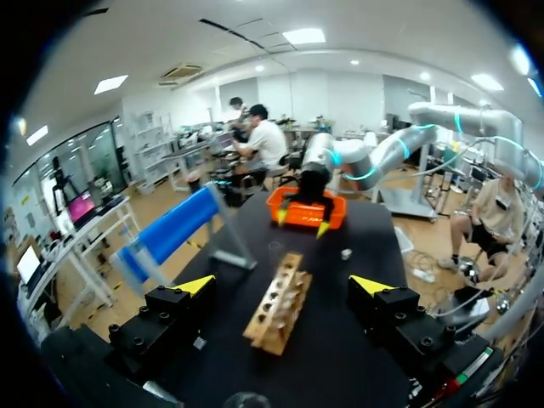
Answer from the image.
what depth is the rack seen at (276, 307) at About 0.33 metres.
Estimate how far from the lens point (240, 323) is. About 0.37 metres.
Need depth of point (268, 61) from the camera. About 3.03 metres.
